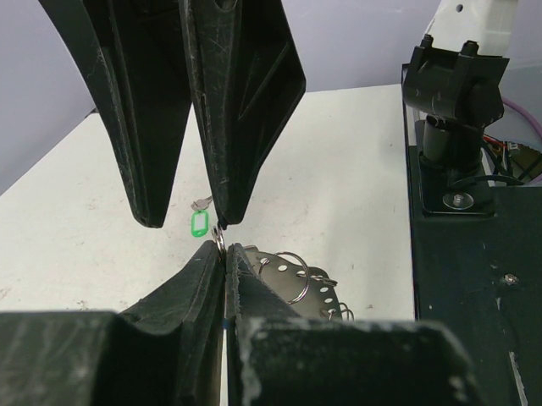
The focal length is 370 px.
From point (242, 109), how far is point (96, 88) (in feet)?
0.20

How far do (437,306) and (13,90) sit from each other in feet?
2.74

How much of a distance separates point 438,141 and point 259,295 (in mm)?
419

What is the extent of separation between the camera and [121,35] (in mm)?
138

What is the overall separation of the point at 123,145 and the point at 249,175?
52 millimetres

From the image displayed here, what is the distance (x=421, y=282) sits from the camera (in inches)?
14.26

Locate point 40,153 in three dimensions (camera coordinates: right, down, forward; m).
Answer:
(-0.507, -0.109, 0.758)

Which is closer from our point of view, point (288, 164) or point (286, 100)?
point (286, 100)

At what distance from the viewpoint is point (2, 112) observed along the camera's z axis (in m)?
0.69

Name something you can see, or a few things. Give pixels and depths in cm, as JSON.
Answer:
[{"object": "green tag", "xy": [199, 223], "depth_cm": 48.2}]

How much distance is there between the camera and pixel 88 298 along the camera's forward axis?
1.368ft

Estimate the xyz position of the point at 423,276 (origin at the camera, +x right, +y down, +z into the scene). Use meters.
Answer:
(0.147, 0.071, 0.367)

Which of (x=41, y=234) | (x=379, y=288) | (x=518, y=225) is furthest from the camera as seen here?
(x=41, y=234)

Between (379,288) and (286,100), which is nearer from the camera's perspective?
(286,100)

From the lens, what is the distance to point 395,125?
22.86 inches

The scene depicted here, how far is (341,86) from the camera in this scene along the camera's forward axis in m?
0.76

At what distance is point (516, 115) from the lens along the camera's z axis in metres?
0.55

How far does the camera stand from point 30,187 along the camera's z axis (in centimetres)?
64.6
